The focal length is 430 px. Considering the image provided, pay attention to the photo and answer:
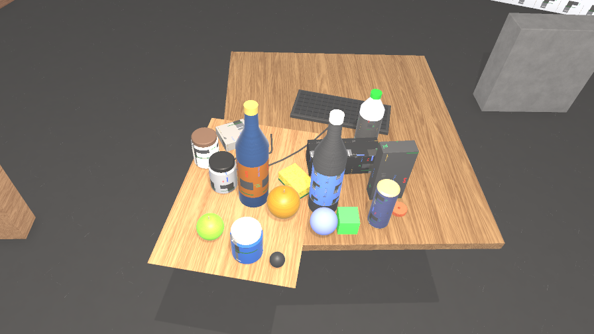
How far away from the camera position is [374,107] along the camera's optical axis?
114.6 centimetres

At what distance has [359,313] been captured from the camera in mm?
1706

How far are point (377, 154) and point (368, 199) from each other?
145 mm

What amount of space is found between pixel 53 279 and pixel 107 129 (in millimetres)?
891

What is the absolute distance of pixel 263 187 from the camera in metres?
1.038

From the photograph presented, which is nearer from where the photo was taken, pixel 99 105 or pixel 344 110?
pixel 344 110

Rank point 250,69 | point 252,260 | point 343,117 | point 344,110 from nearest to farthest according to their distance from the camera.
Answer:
1. point 343,117
2. point 252,260
3. point 344,110
4. point 250,69

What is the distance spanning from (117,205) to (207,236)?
120.0 cm

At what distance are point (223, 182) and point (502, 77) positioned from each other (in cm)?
198.5

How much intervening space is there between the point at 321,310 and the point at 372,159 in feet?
2.708

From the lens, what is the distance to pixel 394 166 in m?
1.027

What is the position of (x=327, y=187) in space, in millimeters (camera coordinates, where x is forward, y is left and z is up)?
(992, -70, -47)

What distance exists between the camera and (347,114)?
4.322 ft

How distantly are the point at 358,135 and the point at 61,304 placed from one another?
1.331 meters

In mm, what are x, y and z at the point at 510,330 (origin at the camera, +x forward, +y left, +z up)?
(1693, -841, -645)

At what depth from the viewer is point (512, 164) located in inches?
91.15

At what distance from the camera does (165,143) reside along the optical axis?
7.487 ft

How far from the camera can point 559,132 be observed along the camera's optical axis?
2517 mm

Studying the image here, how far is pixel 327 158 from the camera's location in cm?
93.3

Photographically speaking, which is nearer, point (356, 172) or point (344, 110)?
point (356, 172)

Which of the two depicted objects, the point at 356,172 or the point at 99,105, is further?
the point at 99,105

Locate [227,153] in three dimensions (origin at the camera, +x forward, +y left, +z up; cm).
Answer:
(107.0, 17.4, 3.4)

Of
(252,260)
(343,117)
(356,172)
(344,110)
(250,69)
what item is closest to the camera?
(343,117)
